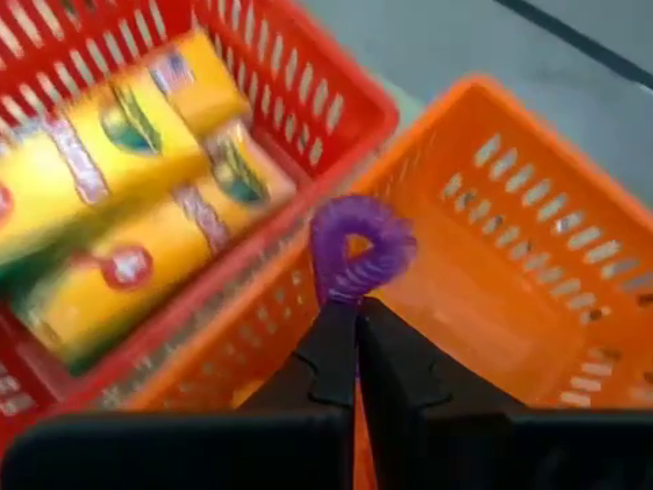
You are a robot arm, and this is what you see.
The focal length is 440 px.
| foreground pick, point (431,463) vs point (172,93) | point (431,463) |
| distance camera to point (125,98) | 14.4 cm |
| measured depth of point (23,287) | 13.0 cm |
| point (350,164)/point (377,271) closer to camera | point (377,271) |
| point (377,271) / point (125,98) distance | 10.4 cm |
